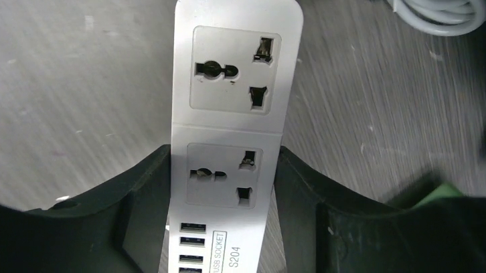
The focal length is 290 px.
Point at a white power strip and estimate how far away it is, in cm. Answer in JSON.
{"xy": [238, 27], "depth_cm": 10.9}
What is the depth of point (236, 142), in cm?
12.7
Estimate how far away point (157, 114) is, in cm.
19.7
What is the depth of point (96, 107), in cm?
18.9
